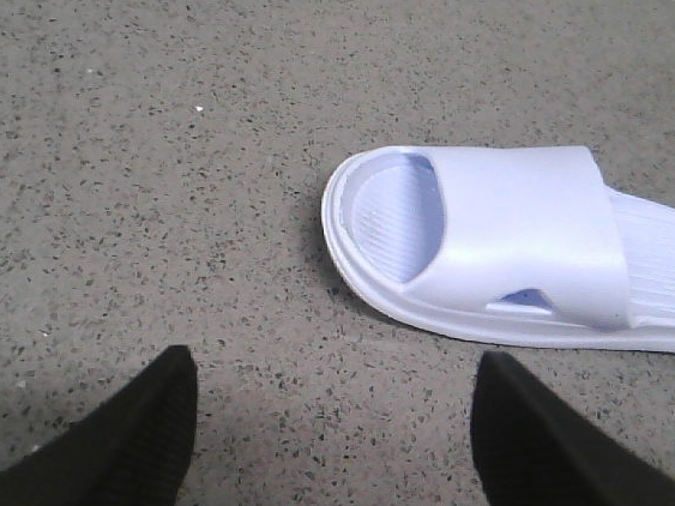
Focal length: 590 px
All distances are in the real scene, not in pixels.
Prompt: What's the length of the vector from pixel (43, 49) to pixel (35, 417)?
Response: ~17.6 cm

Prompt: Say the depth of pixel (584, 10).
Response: ~46.5 cm

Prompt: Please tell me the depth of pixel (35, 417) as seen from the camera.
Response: ~20.5 cm

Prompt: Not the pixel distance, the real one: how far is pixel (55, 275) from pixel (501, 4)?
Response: ~36.2 cm

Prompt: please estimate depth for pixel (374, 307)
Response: ~24.8 cm

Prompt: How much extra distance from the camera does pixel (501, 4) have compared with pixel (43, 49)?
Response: ~14.9 cm

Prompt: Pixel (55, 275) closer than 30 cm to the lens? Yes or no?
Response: yes

